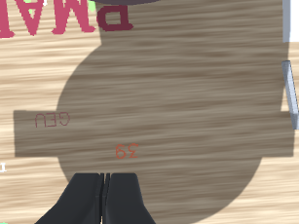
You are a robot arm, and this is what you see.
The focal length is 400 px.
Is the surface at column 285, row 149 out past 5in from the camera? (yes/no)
yes
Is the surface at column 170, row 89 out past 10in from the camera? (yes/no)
no
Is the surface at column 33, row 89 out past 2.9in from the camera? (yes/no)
yes
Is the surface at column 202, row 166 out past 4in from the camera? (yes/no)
yes
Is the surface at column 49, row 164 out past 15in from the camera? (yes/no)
no
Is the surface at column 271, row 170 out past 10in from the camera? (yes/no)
no
